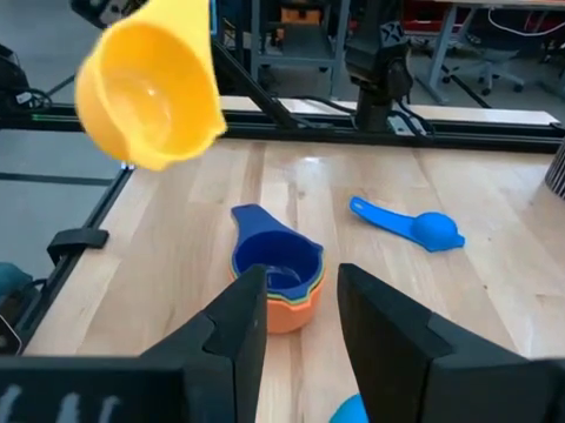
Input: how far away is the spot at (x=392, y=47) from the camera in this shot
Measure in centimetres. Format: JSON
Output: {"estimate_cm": 53.8}
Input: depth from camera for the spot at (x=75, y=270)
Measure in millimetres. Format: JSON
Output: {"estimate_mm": 374}
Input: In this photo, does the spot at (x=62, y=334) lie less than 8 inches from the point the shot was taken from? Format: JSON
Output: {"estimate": false}
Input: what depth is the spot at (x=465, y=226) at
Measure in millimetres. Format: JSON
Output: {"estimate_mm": 468}
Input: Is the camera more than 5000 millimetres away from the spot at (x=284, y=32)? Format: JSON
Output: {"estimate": false}
